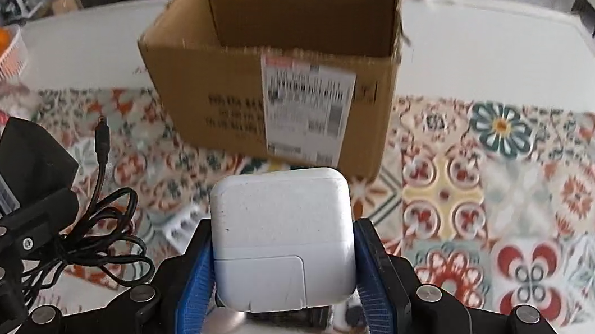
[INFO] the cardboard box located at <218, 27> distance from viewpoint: 0.44 m
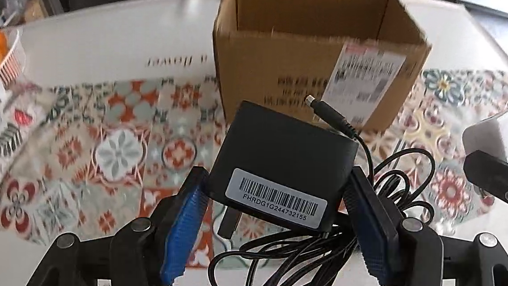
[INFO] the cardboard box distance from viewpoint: 0.42 m
